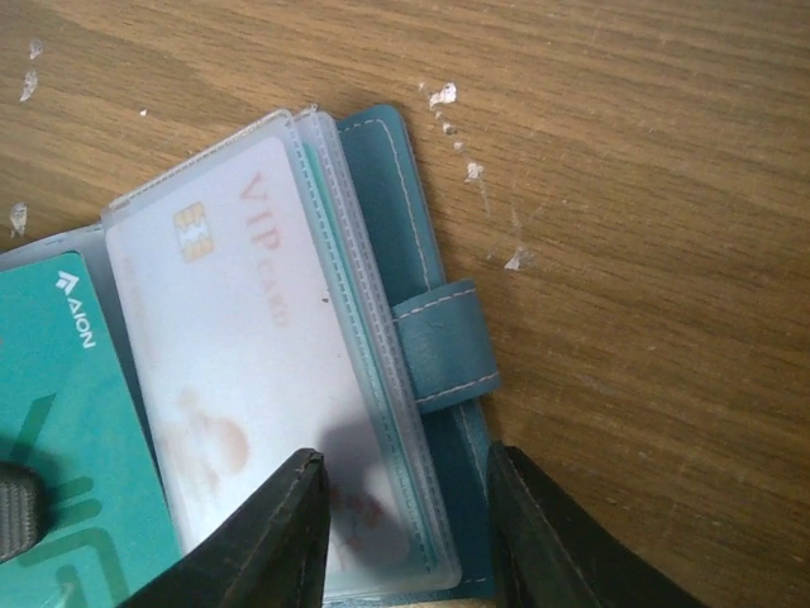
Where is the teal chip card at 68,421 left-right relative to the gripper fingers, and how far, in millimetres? 77 mm left
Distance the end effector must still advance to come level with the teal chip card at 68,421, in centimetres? 1.7 cm
